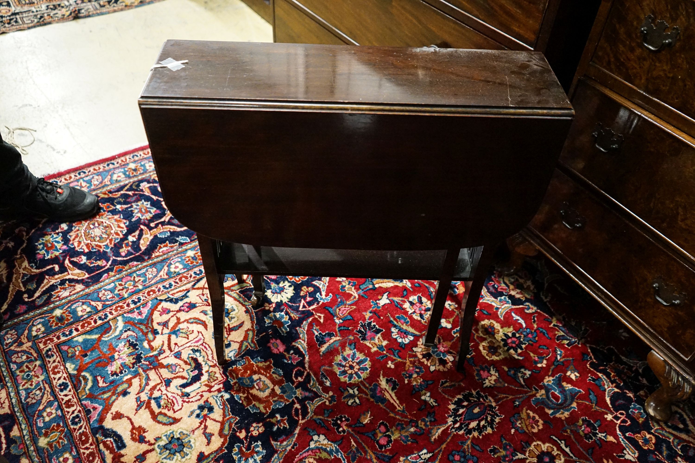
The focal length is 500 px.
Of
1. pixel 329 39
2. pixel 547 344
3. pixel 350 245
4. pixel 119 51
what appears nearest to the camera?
pixel 350 245

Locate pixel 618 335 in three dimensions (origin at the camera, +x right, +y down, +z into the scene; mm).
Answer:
(889, 340, 1653)

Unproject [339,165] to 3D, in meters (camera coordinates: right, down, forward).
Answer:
(-0.02, -0.13, 1.01)

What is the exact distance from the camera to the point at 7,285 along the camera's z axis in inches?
67.3

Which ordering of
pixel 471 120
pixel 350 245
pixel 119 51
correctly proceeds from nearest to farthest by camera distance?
1. pixel 471 120
2. pixel 350 245
3. pixel 119 51

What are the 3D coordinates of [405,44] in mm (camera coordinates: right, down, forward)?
(190, -618, 1669)

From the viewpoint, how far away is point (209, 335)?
1602 millimetres

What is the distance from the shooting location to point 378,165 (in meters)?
1.01

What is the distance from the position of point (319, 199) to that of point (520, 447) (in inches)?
35.1

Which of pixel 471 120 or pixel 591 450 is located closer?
pixel 471 120

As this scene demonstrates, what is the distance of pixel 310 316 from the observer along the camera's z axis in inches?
65.5

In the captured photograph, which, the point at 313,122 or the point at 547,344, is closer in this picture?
the point at 313,122

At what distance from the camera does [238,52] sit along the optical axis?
108cm

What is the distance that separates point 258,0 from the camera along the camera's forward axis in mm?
3398

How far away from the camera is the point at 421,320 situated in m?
1.67

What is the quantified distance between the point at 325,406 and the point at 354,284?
0.47 metres

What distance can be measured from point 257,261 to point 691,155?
41.8 inches

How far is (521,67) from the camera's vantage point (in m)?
1.06

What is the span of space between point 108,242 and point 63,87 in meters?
1.27

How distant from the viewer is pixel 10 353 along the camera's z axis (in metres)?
1.52

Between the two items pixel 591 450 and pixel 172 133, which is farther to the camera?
pixel 591 450

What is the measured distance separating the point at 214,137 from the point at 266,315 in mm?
831

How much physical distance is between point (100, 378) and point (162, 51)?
962 millimetres
